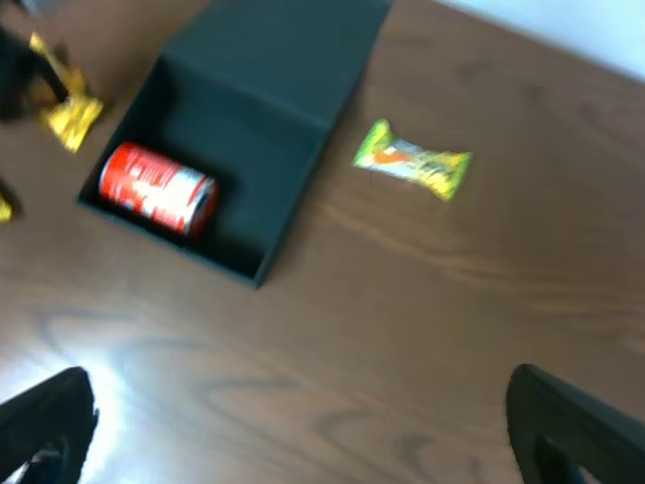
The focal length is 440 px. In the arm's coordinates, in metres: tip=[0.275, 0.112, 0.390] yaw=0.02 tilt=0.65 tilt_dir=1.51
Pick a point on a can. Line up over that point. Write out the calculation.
Can: pixel (149, 183)
Going straight down, the gripper lands at: (270, 350)
Gap right in the picture ≈ -0.126 m
Gap up in the picture ≈ 0.163 m
Picture right, in the arm's axes = (cos(yaw), sin(yaw)) = (cos(0.02), sin(0.02)) = (1.000, 0.020)
Picture up, in the arm's axes = (-sin(yaw), cos(yaw)) = (-0.020, 1.000)
Move = gap right × picture right + gap up × picture up = -0.126 × (1.000, 0.020) + 0.163 × (-0.020, 1.000) = (-0.129, 0.160) m
Target = tip + move = (0.275, 0.112) + (-0.129, 0.160) = (0.146, 0.272) m
Length of the move = √((-0.129)² + 0.160²) = 0.206 m
Lined up already (within 0.02 m)? 0.206 ≥ 0.02, so no
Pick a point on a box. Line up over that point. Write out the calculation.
Box: pixel (253, 78)
Going straight down, the gripper lands at: (270, 350)
Gap right in the picture ≈ -0.025 m
Gap up in the picture ≈ 0.281 m
Picture right, in the arm's axes = (cos(yaw), sin(yaw)) = (cos(0.02), sin(0.02)) = (1.000, 0.020)
Picture up, in the arm's axes = (-sin(yaw), cos(yaw)) = (-0.020, 1.000)
Move = gap right × picture right + gap up × picture up = -0.025 × (1.000, 0.020) + 0.281 × (-0.020, 1.000) = (-0.031, 0.281) m
Target = tip + move = (0.275, 0.112) + (-0.031, 0.281) = (0.244, 0.393) m
Length of the move = √((-0.031)² + 0.281²) = 0.283 m
Lined up already (within 0.02 m)? 0.283 ≥ 0.02, so no
